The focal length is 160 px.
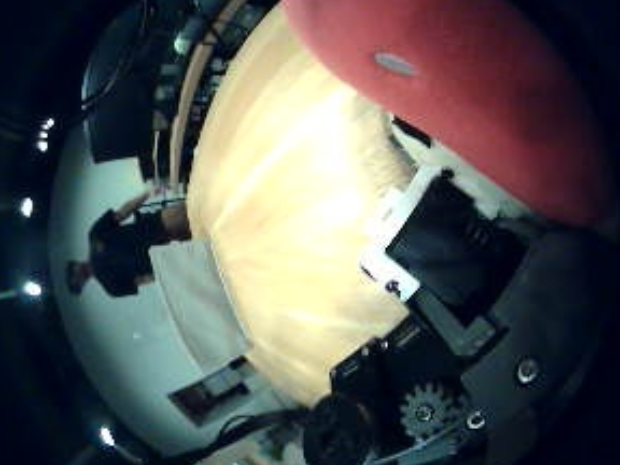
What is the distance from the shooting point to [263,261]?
19.6 cm

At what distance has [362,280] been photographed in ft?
0.334

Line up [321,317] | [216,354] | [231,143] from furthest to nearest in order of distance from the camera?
[216,354] → [231,143] → [321,317]

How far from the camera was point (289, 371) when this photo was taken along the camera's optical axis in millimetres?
254

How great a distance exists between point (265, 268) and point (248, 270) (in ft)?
0.201

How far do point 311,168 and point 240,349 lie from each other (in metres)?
0.461

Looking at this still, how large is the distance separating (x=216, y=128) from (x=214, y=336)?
0.455 metres

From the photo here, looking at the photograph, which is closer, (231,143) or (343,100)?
(343,100)

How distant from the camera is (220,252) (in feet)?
1.125

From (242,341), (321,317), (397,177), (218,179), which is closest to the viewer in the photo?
(397,177)

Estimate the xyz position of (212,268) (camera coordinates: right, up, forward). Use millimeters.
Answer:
(-244, -88, 364)

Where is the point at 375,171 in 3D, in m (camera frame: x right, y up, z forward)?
(0.036, 0.034, 0.081)

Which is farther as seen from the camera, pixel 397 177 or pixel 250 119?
pixel 250 119

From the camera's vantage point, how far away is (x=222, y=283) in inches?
14.65

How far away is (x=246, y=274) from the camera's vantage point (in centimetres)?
25.2

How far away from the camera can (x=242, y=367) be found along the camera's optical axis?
211.1 centimetres

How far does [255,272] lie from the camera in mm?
223

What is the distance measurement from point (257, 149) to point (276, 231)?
91 mm

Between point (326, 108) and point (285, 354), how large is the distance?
1.083 ft

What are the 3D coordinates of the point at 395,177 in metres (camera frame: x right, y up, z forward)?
(0.044, 0.029, 0.075)

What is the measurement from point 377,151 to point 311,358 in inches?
9.24

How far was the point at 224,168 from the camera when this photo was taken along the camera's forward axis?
0.765ft

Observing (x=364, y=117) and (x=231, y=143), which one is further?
(x=231, y=143)
